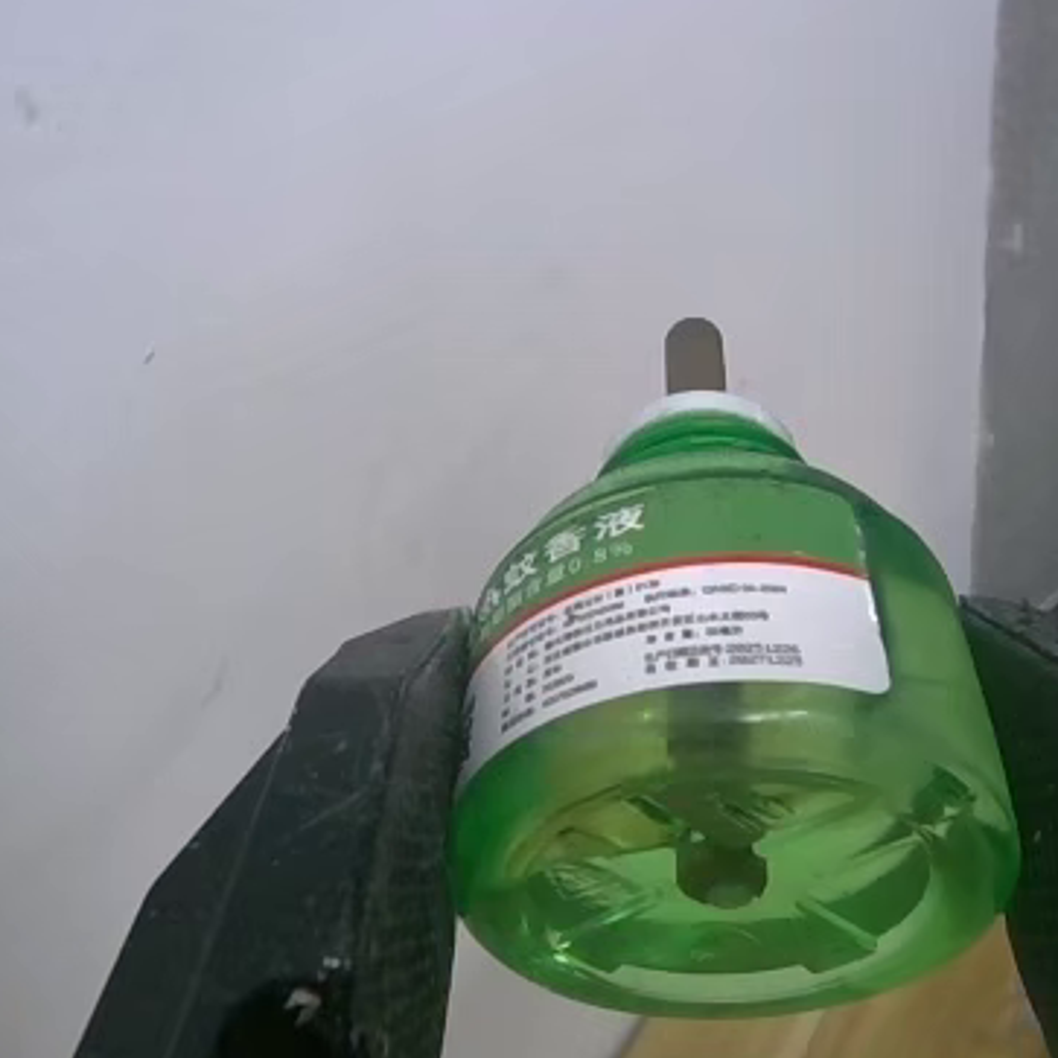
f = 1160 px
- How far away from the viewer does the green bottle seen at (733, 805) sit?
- It's about 7.5 cm away.
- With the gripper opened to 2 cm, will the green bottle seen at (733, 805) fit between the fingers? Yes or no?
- no
